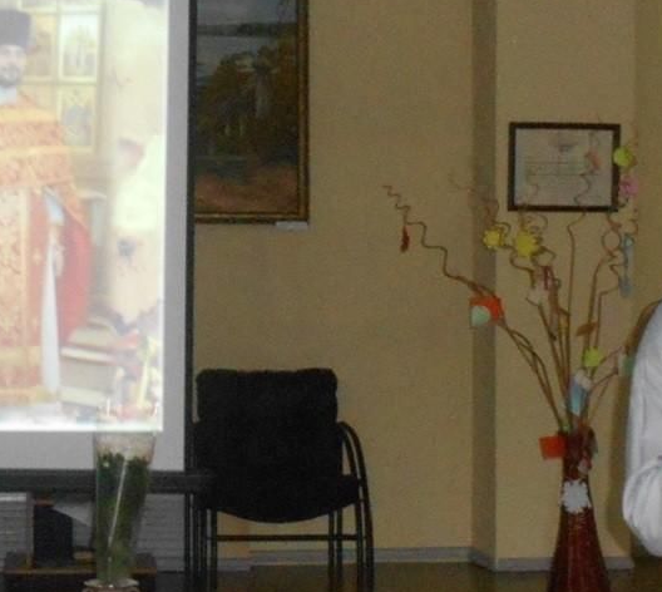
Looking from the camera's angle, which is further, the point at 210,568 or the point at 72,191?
the point at 210,568

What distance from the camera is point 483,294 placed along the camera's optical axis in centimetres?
598

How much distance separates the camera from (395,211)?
6899 millimetres

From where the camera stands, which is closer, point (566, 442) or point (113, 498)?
point (113, 498)

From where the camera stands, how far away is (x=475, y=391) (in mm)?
6947

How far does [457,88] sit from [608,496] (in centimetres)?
160

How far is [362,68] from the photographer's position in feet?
22.6

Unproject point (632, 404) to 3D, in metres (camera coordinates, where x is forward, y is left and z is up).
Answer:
(2.28, -0.37, -0.13)

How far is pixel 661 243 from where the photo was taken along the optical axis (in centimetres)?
704

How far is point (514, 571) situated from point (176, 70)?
288 cm

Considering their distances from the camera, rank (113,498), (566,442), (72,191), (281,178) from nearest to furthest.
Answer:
(113,498), (72,191), (566,442), (281,178)

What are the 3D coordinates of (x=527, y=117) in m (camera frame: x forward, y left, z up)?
(6.66, -0.70, 0.63)

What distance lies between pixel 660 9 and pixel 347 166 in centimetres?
131

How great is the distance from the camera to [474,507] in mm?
6941

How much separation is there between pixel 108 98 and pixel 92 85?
0.16 ft

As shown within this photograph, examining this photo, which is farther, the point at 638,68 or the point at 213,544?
the point at 638,68

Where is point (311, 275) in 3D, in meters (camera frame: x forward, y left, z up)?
(6.86, 0.07, 0.08)

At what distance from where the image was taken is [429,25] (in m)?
6.91

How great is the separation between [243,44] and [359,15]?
0.45 meters

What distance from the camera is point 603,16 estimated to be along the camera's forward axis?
21.9ft

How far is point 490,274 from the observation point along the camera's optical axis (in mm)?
6724

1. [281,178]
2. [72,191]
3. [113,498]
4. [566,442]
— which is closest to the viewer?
[113,498]

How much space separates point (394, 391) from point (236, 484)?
3.65ft
